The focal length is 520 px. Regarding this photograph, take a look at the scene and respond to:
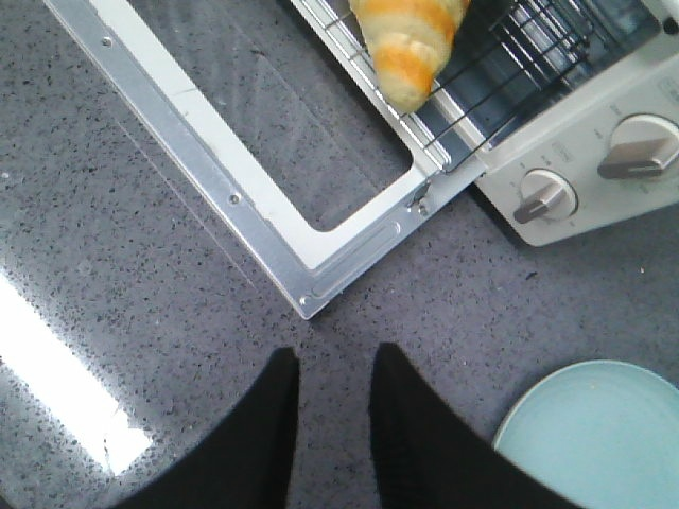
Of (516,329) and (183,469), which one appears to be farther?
(516,329)

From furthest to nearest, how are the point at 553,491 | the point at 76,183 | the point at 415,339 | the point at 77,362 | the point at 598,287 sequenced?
the point at 598,287 > the point at 415,339 > the point at 76,183 > the point at 77,362 > the point at 553,491

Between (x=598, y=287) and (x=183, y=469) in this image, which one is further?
(x=598, y=287)

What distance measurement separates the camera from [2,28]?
32.7cm

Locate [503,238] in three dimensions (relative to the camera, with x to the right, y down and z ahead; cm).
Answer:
(12.2, -0.4, 39.6)

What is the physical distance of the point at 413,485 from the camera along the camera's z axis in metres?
0.09

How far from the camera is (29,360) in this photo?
0.29 m

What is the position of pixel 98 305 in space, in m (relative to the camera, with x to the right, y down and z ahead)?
(-0.144, 0.037, 0.307)

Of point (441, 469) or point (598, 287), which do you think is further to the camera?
point (598, 287)

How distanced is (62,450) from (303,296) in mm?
155

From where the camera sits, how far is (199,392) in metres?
0.31

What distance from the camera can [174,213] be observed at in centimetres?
33.2

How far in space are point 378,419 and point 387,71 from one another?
21.8cm

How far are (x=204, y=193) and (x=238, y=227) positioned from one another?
0.03m

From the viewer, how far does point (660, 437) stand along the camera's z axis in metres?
0.39

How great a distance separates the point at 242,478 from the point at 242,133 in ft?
1.02

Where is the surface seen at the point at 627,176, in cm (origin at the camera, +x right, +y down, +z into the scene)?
(13.5, -3.2, 24.9)

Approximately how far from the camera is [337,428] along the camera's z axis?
330mm

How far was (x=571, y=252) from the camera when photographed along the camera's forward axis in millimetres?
411

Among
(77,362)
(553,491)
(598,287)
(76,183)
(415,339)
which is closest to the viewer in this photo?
(553,491)

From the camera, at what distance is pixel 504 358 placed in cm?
37.3

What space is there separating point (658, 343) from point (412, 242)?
0.22 m

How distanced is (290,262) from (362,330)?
7.5 cm
